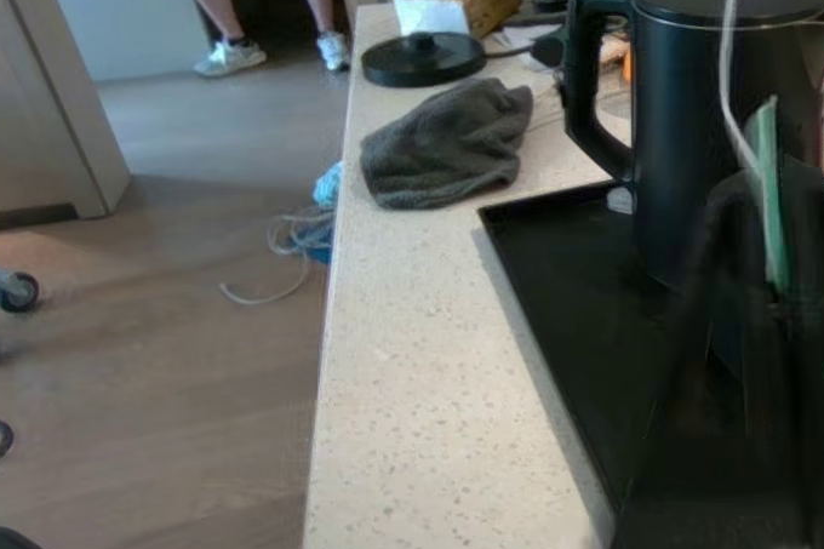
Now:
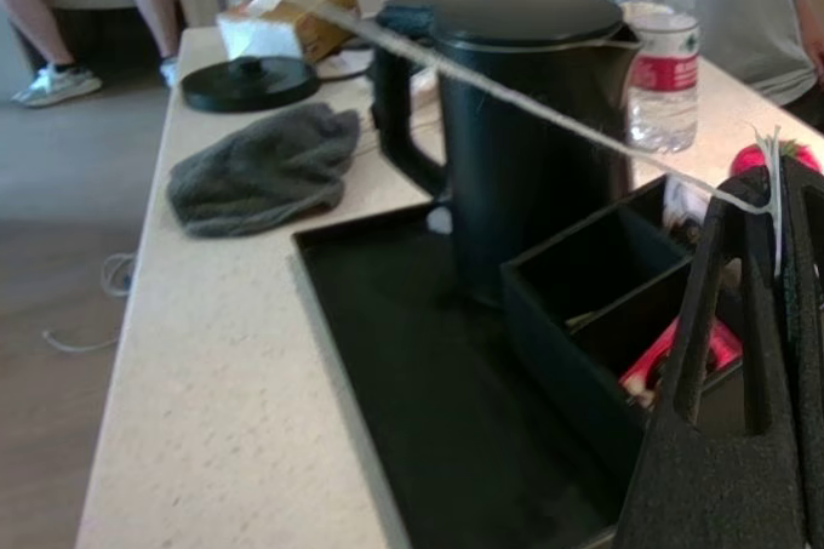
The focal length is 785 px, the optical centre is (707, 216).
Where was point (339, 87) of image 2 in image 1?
[504, 64]
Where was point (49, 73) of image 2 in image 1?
[224, 46]
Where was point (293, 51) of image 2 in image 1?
[461, 27]
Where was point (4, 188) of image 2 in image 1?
[186, 151]
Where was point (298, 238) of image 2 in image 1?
[482, 212]
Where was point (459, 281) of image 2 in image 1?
[642, 264]
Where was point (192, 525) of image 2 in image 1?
[408, 494]
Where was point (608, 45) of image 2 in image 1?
[817, 24]
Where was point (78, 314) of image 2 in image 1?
[248, 269]
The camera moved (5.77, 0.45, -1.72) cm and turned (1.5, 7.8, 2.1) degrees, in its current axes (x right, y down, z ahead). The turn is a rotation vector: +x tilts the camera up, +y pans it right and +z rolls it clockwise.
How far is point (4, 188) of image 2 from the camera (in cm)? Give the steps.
Match in image 1: (186, 151)
Lens distortion: too large to triangulate
Estimated depth ≈ 252.9 cm
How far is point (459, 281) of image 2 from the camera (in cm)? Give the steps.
Match in image 1: (642, 264)
Lens distortion: small
Without the rotation = (642, 264) rotated by (-1.5, -7.8, -2.1) degrees = (535, 290)
Parallax in x = 535 - 459 = 76 px
Pixels from centre = 535 - 707 = -172 px
Depth = (focal length · move right - pixels from centre · move ahead) / parallax = (785 · 5.77 - (-172) · (-1.72)) / 76 = (4529.45 - 295.84) / 76 = 4233.61 / 76 = 55.7 cm
